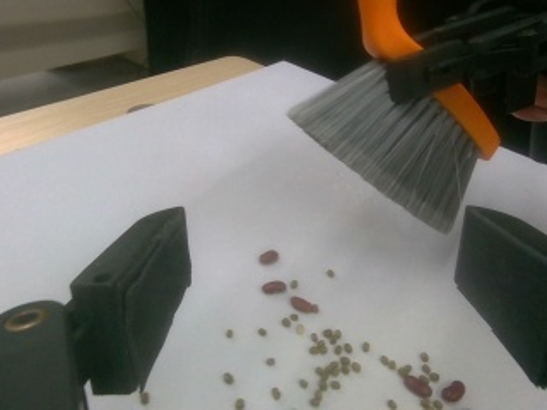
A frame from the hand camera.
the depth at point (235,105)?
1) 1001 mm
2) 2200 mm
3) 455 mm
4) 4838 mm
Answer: 3
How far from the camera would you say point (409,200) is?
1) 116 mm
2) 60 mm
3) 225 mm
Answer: 3
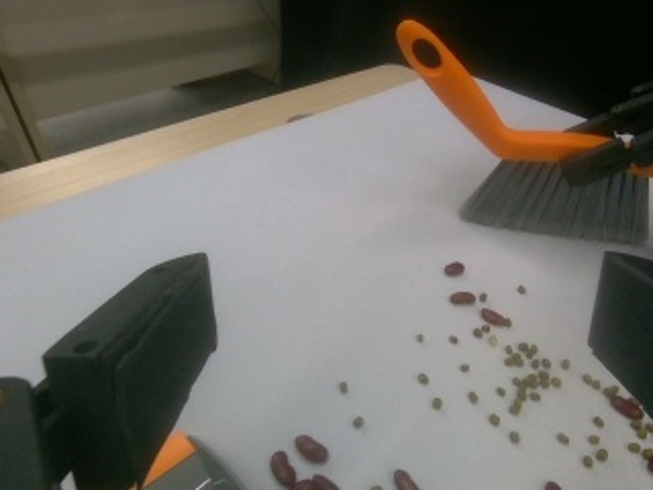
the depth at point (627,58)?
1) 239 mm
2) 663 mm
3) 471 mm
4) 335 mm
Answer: 2
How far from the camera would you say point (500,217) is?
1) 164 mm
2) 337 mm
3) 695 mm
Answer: 2
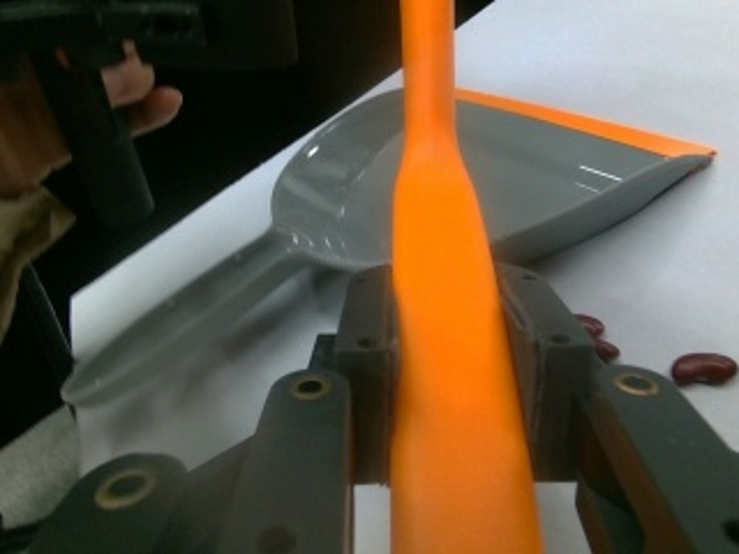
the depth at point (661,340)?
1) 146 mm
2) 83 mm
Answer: 1
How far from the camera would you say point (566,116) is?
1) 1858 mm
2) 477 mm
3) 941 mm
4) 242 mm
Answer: 4
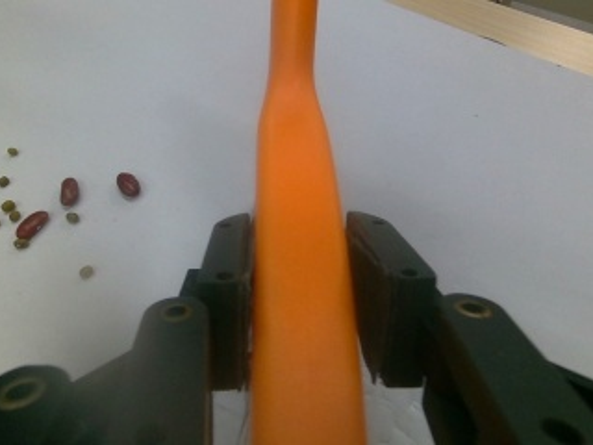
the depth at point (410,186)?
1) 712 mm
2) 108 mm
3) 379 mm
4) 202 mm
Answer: 4
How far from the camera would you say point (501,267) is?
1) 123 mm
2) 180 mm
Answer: 2
